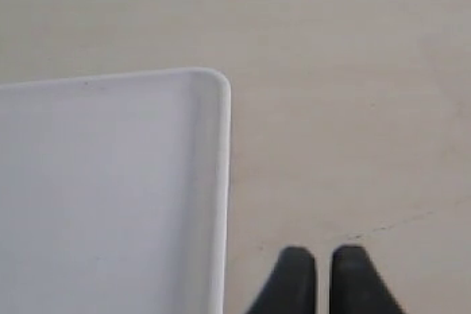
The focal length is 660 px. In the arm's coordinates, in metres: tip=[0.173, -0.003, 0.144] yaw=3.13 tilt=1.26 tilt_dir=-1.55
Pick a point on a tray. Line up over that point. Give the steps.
Tray: pixel (65, 200)
Spot straight below the gripper: below the image
Gap right in the image ~ -0.157 m
Gap up in the image ~ 0.189 m
Image right, in the arm's axes = (cos(yaw), sin(yaw)) = (cos(3.13), sin(3.13)) = (-1.000, 0.012)
Image up, in the arm's axes = (-sin(yaw), cos(yaw)) = (-0.012, -1.000)
Move = gap right * image right + gap up * image up = -0.157 * (-1.000, 0.012) + 0.189 * (-0.012, -1.000) = (0.155, -0.191) m
New position = tip + move = (0.173, -0.003) + (0.155, -0.191) = (0.328, -0.194) m
Distance to move = sqrt(0.155**2 + (-0.191)**2) = 0.246 m
Lined up to begin with (within 0.02 m)? 0.246 >= 0.02, so no
